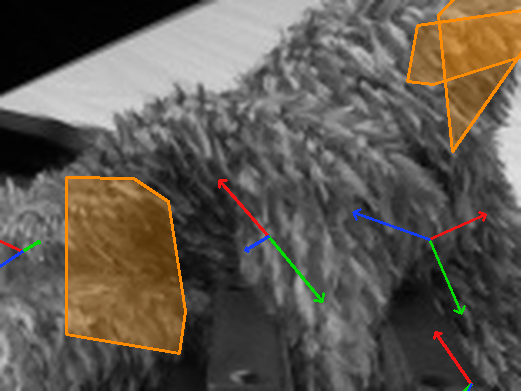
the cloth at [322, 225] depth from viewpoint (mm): 83
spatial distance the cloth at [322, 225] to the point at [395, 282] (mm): 12
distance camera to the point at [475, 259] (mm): 97
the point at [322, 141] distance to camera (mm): 84
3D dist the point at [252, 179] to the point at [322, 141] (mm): 9
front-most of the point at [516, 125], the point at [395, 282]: point at [395, 282]
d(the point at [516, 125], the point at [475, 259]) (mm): 320
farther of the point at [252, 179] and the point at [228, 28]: point at [228, 28]
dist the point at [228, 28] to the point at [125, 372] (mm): 531
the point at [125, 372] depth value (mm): 83
